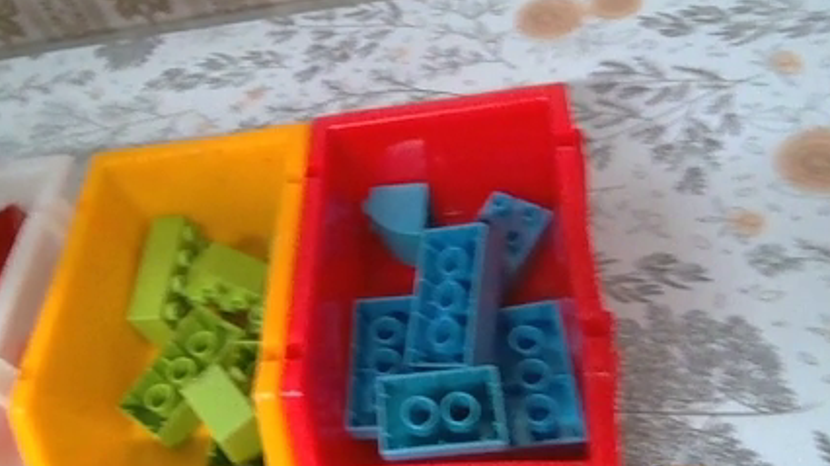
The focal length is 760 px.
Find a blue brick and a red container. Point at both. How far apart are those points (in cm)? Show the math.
Blue brick: at (458, 285), depth ≈ 32.8 cm
Red container: at (501, 141), depth ≈ 35.6 cm
Gap across the image ≈ 6.9 cm
Depth gap = 35.6 - 32.8 = 2.8 cm
Total distance = √(gap across the image² + depth gap²) = √(6.9² + 2.8²) = 7.4 cm
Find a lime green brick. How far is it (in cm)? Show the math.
Pixel: (158, 305)
Edges: (150, 337), (182, 217)
Size in pixels = √((182 - 150)² + (337 - 217)²) = 124 px
Actual size ≈ 6.6 cm
Distance = focal length × actual size / size in pixels = 760 × 6.6 / 124 = 40.5 cm
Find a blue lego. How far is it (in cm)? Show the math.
Pixel: (431, 412)
Edges: (378, 419), (504, 407)
Size in pixels = √((504 - 378)² + (419 - 407)²) = 127 px
Actual size ≈ 5.0 cm
Distance = focal length × actual size / size in pixels = 760 × 5.0 / 127 = 29.9 cm
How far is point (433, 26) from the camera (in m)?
0.500
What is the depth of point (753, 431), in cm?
30.8
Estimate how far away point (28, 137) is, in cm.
54.7
